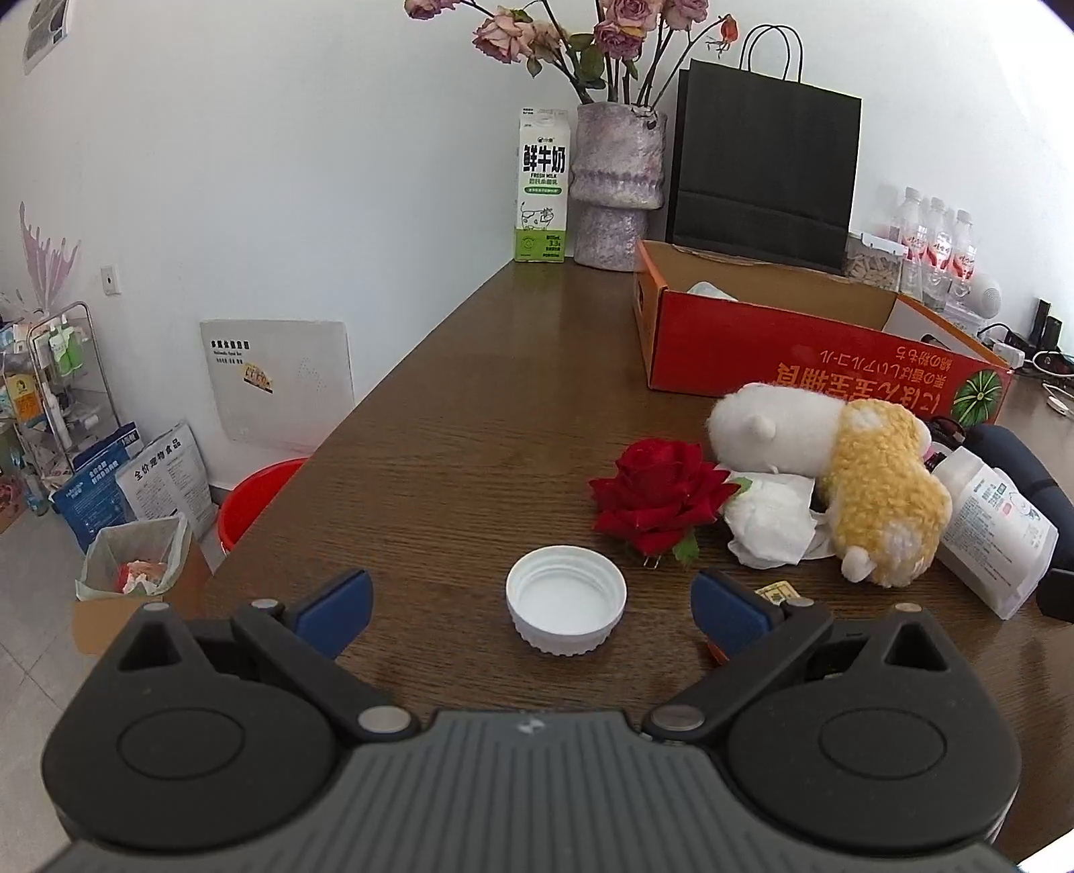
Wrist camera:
Is the crumpled tissue farther from the camera than the white lid, or is it the other way around? the crumpled tissue
Please report the distance between the lens and the red cardboard box. Round it. roughly 12 inches
So how far away from us is the plush toy in this picture? Round it. roughly 7 inches
